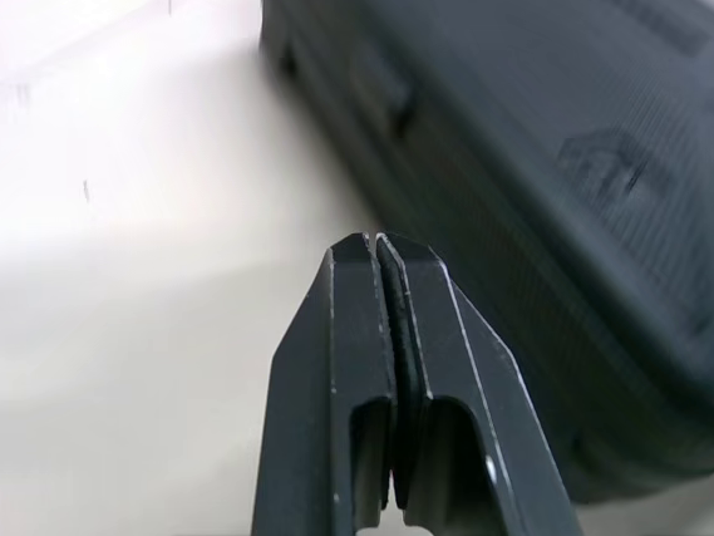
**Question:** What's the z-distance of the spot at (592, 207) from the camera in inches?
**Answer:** 4.1 inches

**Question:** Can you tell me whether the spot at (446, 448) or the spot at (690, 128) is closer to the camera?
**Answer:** the spot at (446, 448)

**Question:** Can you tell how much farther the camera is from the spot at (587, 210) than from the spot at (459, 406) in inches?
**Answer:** 1.9 inches

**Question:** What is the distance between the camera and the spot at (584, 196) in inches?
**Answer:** 4.2 inches

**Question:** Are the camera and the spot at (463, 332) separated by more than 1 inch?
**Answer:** yep

